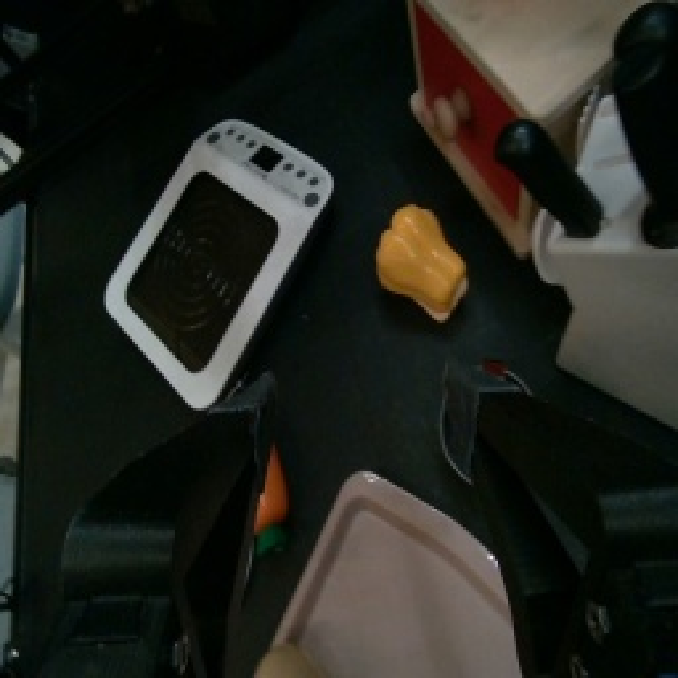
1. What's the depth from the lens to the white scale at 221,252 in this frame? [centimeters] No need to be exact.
35 centimeters.
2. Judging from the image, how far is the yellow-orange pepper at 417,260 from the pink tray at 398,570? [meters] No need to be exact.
0.15 meters.
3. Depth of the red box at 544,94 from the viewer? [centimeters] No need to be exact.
21 centimeters.
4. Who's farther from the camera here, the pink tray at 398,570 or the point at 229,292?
The point at 229,292.
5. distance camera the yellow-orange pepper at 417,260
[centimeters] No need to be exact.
28 centimeters.
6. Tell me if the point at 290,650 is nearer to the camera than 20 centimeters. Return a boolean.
False
